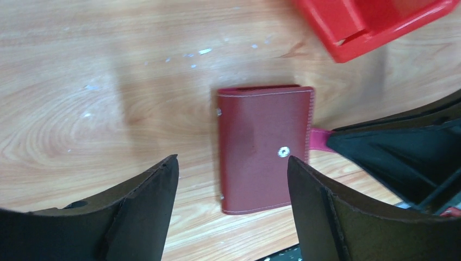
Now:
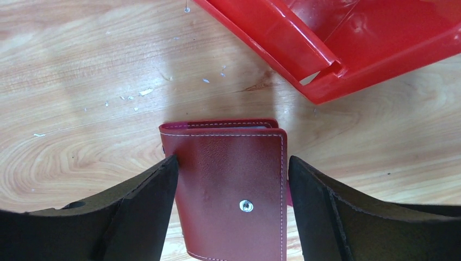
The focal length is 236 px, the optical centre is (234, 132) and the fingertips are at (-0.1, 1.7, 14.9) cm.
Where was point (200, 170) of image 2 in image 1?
[248, 124]
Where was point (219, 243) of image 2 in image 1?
[259, 189]
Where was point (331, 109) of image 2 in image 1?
[335, 77]
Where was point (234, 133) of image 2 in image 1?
[277, 91]
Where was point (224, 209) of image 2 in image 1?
[265, 157]
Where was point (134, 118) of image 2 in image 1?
[190, 75]
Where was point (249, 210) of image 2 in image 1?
[286, 155]
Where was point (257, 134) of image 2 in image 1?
[294, 90]
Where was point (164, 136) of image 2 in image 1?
[220, 97]
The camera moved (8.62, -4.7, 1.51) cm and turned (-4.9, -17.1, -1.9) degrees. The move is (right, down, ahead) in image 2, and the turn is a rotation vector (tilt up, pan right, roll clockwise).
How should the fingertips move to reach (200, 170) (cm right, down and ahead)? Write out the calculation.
Match in image 1: (248, 124)
Lens distortion: small
Corrected for the turn = (248, 124) rotated by (4.9, 17.1, 1.9) degrees = (323, 104)
Shift in x = 323 - 200 = 123 px
Pixels from centre = 323 - 234 = 89 px
Depth = (focal length * move right - pixels from centre * move ahead) / shift = (236 * 8.62 - 89 * 1.51) / 123 = (2034.32 - 134.39) / 123 = 1899.93 / 123 = 15.4 cm
Right of the camera = (x - centre x) * depth / focal length = (200 - 234) * 15.4 / 236 = -2.2 cm
Down from the camera = (y - centre y) * depth / focal length = (170 - 132) * 15.4 / 236 = 2.5 cm
Offset = (right, down, depth) - fingertips = (-2.2, 2.5, 15.4) - (-0.1, 1.7, 14.9) = (-2.1, 0.8, 0.5) cm
Between the fingers? maybe
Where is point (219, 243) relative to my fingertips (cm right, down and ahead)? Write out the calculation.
Match in image 1: (259, 189)
Lens distortion: small
Corrected for the turn = (259, 189) rotated by (4.9, 17.1, 1.9) degrees = (332, 174)
Shift in x = 332 - 219 = 113 px
Pixels from centre = 332 - 234 = 98 px
Depth = (focal length * move right - pixels from centre * move ahead) / shift = (236 * 8.62 - 98 * 1.51) / 113 = (2034.32 - 147.98) / 113 = 1886.34 / 113 = 16.7 cm
Right of the camera = (x - centre x) * depth / focal length = (219 - 234) * 16.7 / 236 = -1.1 cm
Down from the camera = (y - centre y) * depth / focal length = (243 - 132) * 16.7 / 236 = 7.9 cm
Offset = (right, down, depth) - fingertips = (-1.1, 7.9, 16.7) - (-0.1, 1.7, 14.9) = (-1.0, 6.2, 1.8) cm
Between the fingers? no
